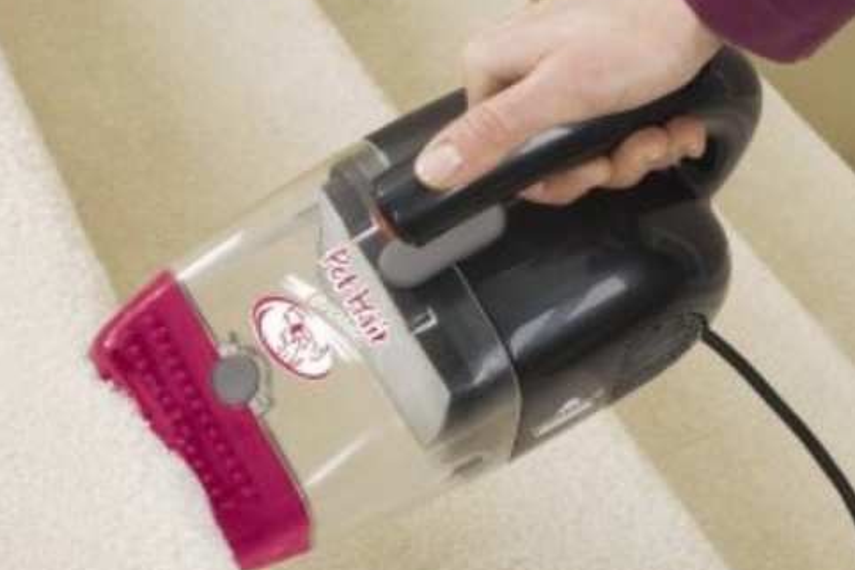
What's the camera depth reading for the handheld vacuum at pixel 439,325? 104.2 cm
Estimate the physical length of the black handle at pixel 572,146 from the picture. 20.9 cm
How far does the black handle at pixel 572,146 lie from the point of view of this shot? 103.2 cm
